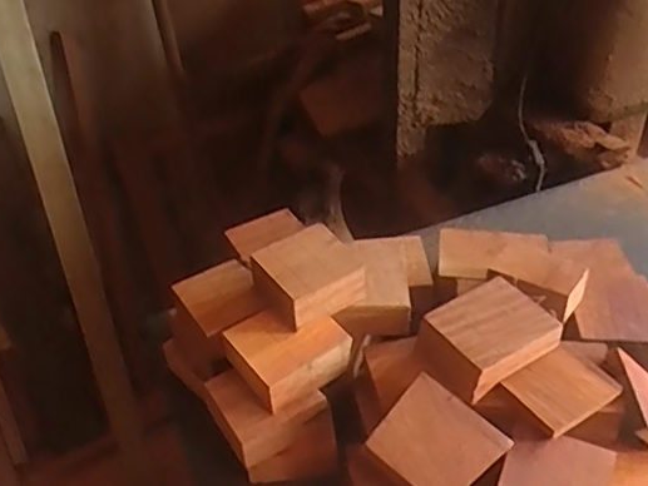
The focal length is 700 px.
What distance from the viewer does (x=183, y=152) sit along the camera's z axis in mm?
1430

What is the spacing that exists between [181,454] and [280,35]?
0.86 metres

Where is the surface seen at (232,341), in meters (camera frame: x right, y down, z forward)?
(-0.057, 0.061, 0.435)

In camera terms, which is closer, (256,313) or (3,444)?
(256,313)

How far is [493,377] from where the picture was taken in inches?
16.46

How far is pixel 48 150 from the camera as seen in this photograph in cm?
103.8

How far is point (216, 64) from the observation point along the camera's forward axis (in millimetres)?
1377

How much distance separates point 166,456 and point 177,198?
52.6cm

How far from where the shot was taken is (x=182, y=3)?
1.25 metres

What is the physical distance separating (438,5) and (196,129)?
75.1cm

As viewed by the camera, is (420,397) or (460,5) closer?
(420,397)

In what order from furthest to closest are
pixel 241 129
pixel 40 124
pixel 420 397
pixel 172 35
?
pixel 241 129 → pixel 172 35 → pixel 40 124 → pixel 420 397

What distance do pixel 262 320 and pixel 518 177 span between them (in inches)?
17.52

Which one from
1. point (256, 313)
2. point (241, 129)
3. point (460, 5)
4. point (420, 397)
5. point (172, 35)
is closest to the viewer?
point (420, 397)

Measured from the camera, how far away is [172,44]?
1.31m

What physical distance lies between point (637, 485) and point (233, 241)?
0.30 meters

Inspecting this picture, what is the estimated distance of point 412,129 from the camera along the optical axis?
87.3 cm

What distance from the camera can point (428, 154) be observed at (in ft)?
2.98

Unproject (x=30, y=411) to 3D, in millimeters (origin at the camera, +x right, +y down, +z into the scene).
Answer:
(-657, 377, 1546)

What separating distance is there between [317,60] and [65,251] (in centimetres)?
54.2

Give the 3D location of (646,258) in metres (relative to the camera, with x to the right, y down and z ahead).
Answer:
(0.268, 0.013, 0.595)

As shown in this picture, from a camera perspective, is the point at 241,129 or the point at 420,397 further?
the point at 241,129

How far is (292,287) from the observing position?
42.8cm
